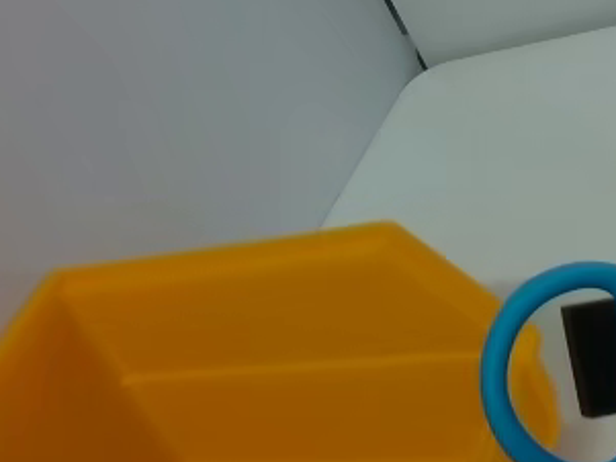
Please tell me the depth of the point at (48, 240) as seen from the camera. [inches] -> It's about 22.3 inches away.
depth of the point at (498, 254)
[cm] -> 61.7 centimetres or so.
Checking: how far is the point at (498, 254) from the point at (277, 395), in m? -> 0.147 metres or so.
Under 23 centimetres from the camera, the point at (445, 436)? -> no
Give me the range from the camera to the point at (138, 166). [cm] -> Somewhere near 61.4 centimetres.
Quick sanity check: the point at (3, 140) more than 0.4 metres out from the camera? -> yes
